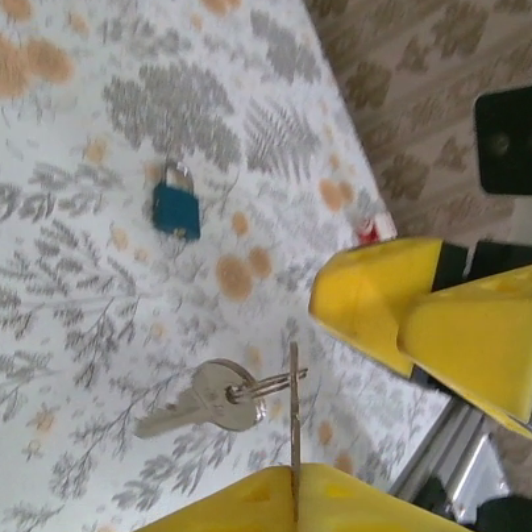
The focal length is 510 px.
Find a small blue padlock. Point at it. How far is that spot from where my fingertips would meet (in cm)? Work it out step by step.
Where the fingertips would meet: at (298, 492), depth ≈ 9.4 cm
Small blue padlock: at (174, 199), depth ≈ 38.3 cm
Ahead = object depth - fingertip depth = 38.3 - 9.4 = 28.9 cm
Right of the fingertips ≈ -8.7 cm
Down from the fingertips ≈ -11.3 cm
Straight-line distance = sqrt(ahead^2 + right^2 + down^2) = sqrt(28.9^2 + (-8.7)^2 + (-11.3)^2) = 32.2 cm
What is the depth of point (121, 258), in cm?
34.6
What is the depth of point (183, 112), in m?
0.438
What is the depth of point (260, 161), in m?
0.506
